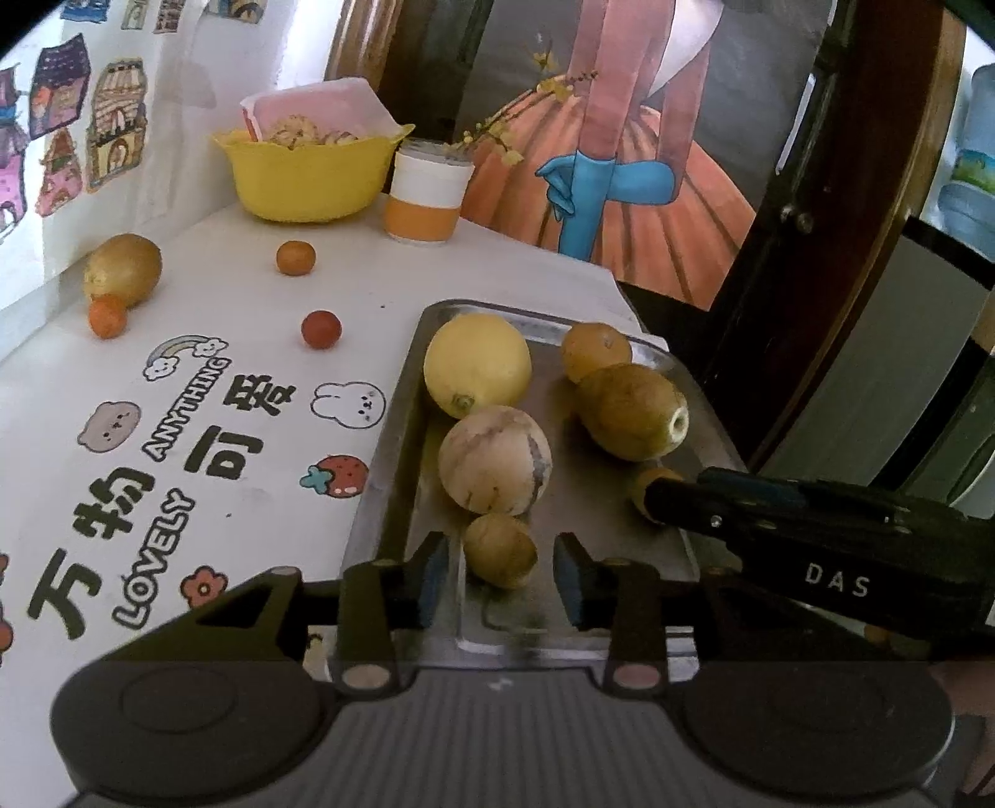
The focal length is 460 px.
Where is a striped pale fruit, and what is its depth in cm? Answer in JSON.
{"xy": [495, 459], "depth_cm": 17.8}
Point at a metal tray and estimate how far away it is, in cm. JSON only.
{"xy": [482, 621], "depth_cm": 15.9}
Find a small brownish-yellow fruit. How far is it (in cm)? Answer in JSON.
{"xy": [592, 346], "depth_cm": 28.1}
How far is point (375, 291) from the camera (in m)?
0.34
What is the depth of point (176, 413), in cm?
18.8
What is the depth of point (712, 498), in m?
0.15
